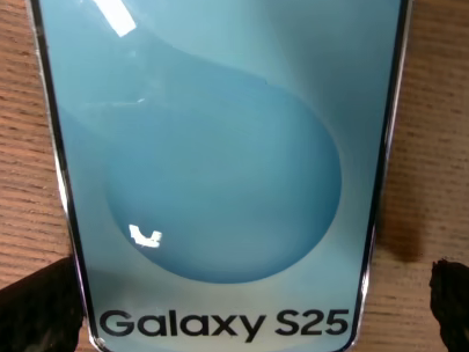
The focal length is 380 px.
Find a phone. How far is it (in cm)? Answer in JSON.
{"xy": [220, 39], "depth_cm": 7.1}
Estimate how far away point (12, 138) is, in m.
0.08
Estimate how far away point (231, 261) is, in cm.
8.7
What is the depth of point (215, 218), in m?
0.08
